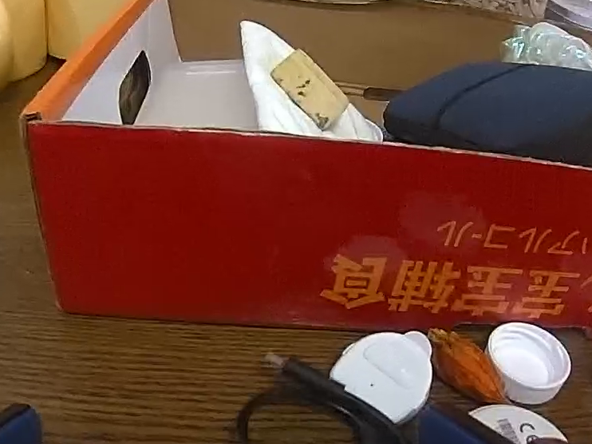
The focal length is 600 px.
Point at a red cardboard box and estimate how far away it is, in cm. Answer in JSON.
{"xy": [316, 240], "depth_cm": 16.7}
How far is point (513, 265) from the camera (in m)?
0.169
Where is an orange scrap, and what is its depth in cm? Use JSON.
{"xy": [467, 368], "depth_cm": 16.8}
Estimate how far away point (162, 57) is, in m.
0.312
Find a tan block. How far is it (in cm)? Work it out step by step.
Position in the image: (304, 81)
Edge pixels: (283, 60), (338, 118)
Span in the image = sqrt((338 - 283)^2 + (118 - 60)^2) = 80 px
Actual span: about 3.2 cm
Distance = focal length * actual span / span in the image = 600 * 3.2 / 80 = 24.0 cm
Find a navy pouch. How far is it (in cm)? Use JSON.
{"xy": [515, 112], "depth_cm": 19.4}
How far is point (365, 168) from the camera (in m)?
0.151
